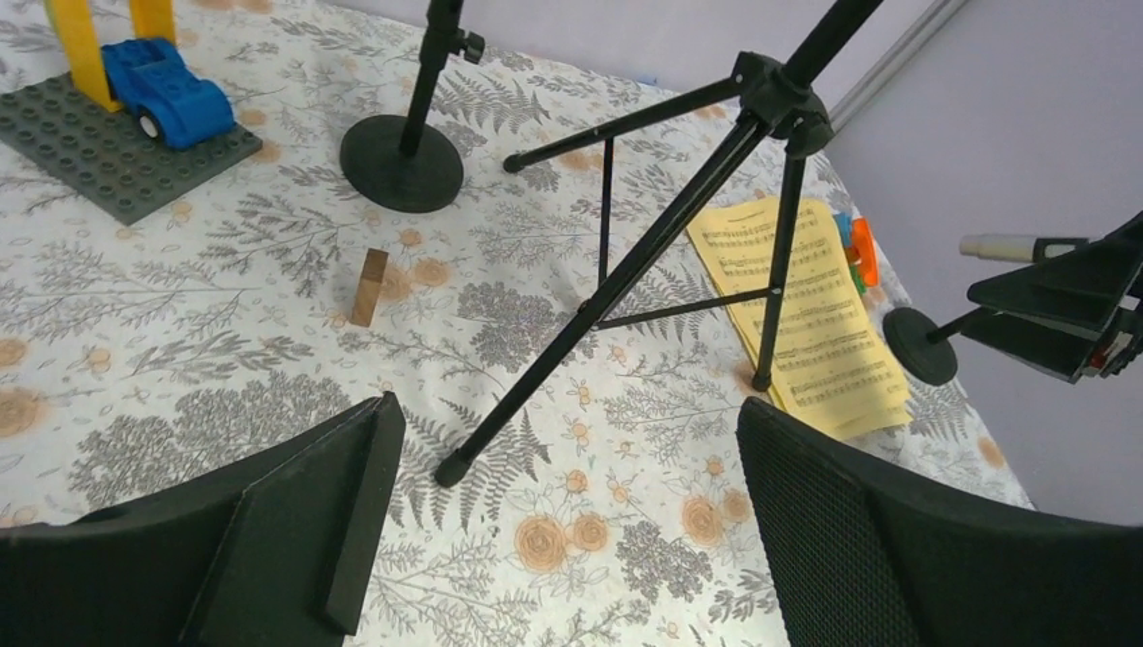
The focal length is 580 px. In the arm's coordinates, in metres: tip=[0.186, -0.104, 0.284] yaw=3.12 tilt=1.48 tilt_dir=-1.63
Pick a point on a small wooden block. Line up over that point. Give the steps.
Small wooden block: pixel (367, 286)
Where the gripper would land: (385, 587)
Offset right in the picture ≈ -0.054 m
Offset up in the picture ≈ 0.183 m
Picture right, in the arm's axes = (cos(yaw), sin(yaw)) = (cos(3.12), sin(3.12)) = (-1.000, 0.022)
Picture up, in the arm's axes = (-sin(yaw), cos(yaw)) = (-0.022, -1.000)
Move = offset right * picture right + offset up * picture up = -0.054 * (-1.000, 0.022) + 0.183 * (-0.022, -1.000) = (0.050, -0.184) m
Target = tip + move = (0.186, -0.104) + (0.050, -0.184) = (0.236, -0.288) m
Length of the move = sqrt(0.050^2 + (-0.184)^2) = 0.191 m
Lined up before the move (within 0.02 m)? 0.191 >= 0.02, so no
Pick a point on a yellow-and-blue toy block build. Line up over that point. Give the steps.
Yellow-and-blue toy block build: pixel (183, 107)
Where the gripper would land: (385, 587)
Offset right in the picture ≈ -0.211 m
Offset up in the picture ≈ 0.305 m
Picture right, in the arm's axes = (cos(yaw), sin(yaw)) = (cos(3.12), sin(3.12)) = (-1.000, 0.022)
Picture up, in the arm's axes = (-sin(yaw), cos(yaw)) = (-0.022, -1.000)
Move = offset right * picture right + offset up * picture up = -0.211 * (-1.000, 0.022) + 0.305 * (-0.022, -1.000) = (0.204, -0.310) m
Target = tip + move = (0.186, -0.104) + (0.204, -0.310) = (0.390, -0.414) m
Length of the move = sqrt(0.204^2 + (-0.310)^2) = 0.371 m
Lined up before the move (within 0.02 m)? 0.371 >= 0.02, so no
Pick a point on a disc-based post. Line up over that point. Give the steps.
Disc-based post: pixel (400, 162)
Where the gripper would land: (385, 587)
Offset right in the picture ≈ -0.055 m (as if seen from straight overhead; perspective puts the point's pixel right of the landing spot)
Offset up in the picture ≈ 0.350 m
Picture right, in the arm's axes = (cos(yaw), sin(yaw)) = (cos(3.12), sin(3.12)) = (-1.000, 0.022)
Picture up, in the arm's axes = (-sin(yaw), cos(yaw)) = (-0.022, -1.000)
Move = offset right * picture right + offset up * picture up = -0.055 * (-1.000, 0.022) + 0.350 * (-0.022, -1.000) = (0.047, -0.351) m
Target = tip + move = (0.186, -0.104) + (0.047, -0.351) = (0.233, -0.455) m
Length of the move = sqrt(0.047^2 + (-0.351)^2) = 0.354 m
Lined up before the move (within 0.02 m)? 0.354 >= 0.02, so no
